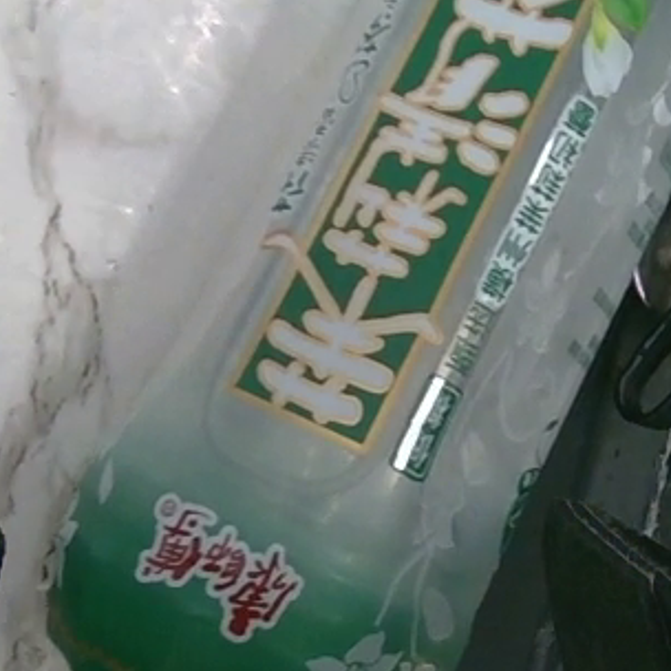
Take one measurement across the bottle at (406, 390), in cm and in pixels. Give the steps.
Actual size ~ 5.1 cm
Edges: (235, 309), (543, 456)
Apparent size = sqrt((543 - 235)**2 + (456 - 309)**2) = 341 px
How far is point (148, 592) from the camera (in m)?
0.124
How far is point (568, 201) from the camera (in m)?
0.135
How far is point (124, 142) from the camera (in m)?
0.170
